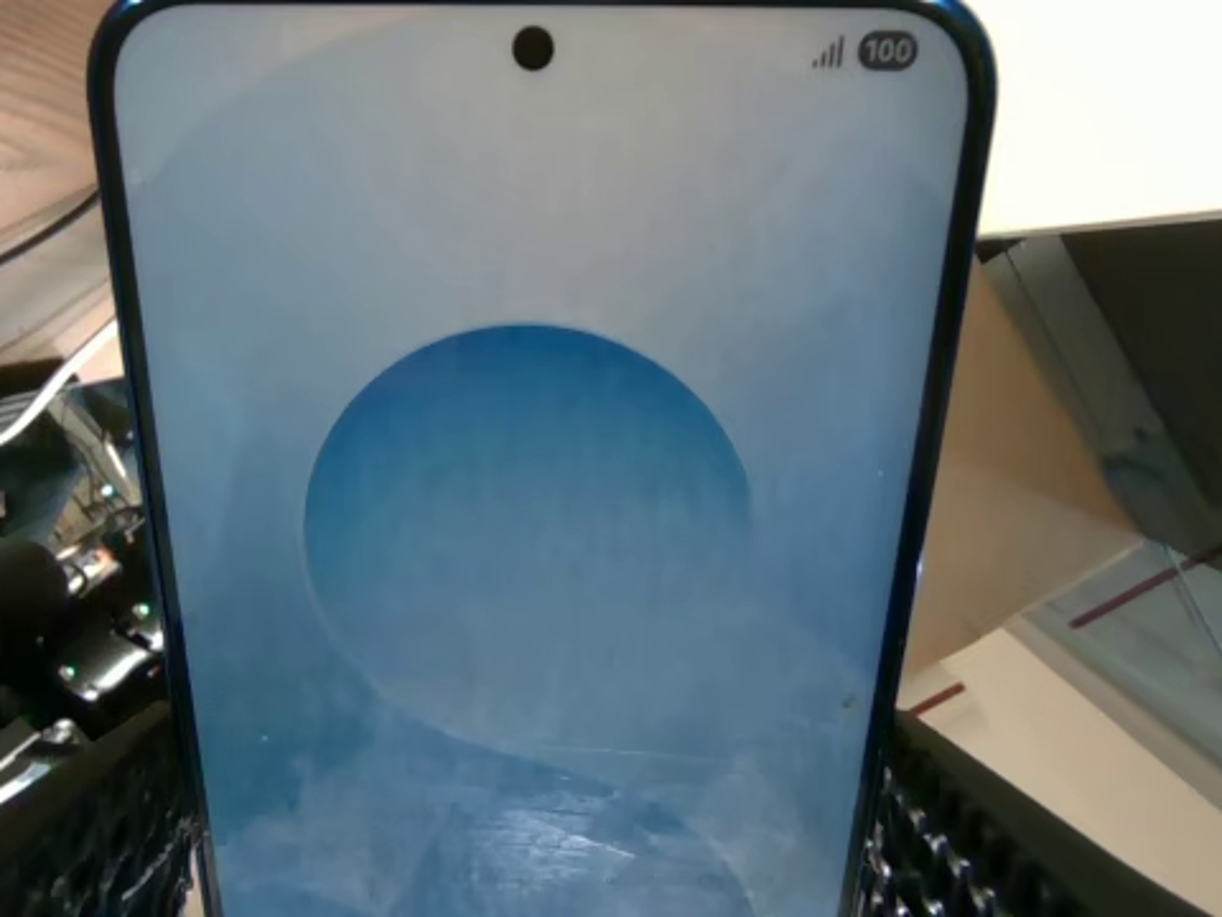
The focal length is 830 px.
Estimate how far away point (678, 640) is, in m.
0.08
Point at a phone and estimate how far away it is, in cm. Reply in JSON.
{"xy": [540, 250], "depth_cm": 7.2}
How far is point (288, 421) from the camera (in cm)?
7.7
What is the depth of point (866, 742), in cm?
8.5
